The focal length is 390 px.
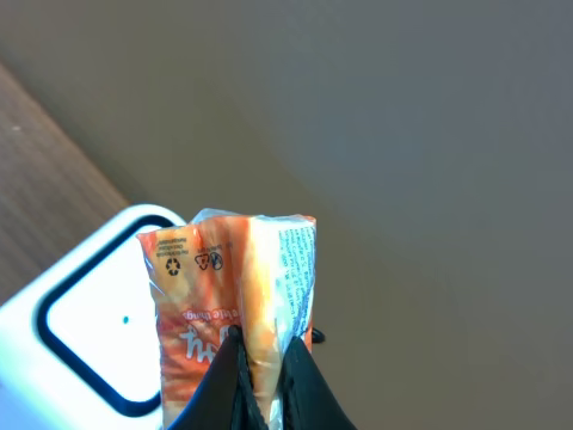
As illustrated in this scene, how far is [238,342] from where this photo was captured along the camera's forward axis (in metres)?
0.087

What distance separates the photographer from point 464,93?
22.0 cm

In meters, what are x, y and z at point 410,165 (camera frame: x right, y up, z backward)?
(0.077, 0.031, -0.245)

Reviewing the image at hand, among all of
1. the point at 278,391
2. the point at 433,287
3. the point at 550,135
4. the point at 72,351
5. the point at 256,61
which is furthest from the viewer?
the point at 433,287

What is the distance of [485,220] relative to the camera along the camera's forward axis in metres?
0.244

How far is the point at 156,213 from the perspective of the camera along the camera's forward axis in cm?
21.6

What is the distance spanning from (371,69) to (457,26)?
0.048 metres

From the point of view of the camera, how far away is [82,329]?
17.1 cm

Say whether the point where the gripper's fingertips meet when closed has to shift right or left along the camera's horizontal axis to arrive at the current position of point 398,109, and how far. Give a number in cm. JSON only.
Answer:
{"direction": "right", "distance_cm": 7.1}

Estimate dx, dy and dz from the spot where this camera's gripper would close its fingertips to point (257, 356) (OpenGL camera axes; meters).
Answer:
(-0.001, 0.003, 0.009)

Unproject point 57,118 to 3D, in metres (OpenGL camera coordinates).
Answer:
(-0.193, 0.081, -0.315)

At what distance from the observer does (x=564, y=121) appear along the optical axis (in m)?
0.210

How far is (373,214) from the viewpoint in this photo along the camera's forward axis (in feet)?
0.872

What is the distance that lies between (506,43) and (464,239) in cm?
11.5

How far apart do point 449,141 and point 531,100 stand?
4.4 cm

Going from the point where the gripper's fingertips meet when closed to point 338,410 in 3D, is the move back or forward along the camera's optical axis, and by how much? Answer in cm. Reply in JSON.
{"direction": "back", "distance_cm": 3.4}

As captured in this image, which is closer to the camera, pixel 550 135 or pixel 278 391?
pixel 278 391

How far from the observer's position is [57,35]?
0.935 ft

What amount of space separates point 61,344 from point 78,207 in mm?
147

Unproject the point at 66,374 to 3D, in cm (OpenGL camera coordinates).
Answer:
(-9.6, -6.9, -16.2)

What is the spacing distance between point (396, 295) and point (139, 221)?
0.612ft

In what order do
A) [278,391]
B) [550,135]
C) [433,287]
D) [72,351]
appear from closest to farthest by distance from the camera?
[278,391] → [72,351] → [550,135] → [433,287]

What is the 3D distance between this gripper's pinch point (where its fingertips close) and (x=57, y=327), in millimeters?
120

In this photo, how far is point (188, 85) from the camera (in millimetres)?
269

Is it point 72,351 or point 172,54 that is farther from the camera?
point 172,54

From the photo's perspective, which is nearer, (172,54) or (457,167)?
(457,167)

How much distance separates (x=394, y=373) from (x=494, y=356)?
0.244ft
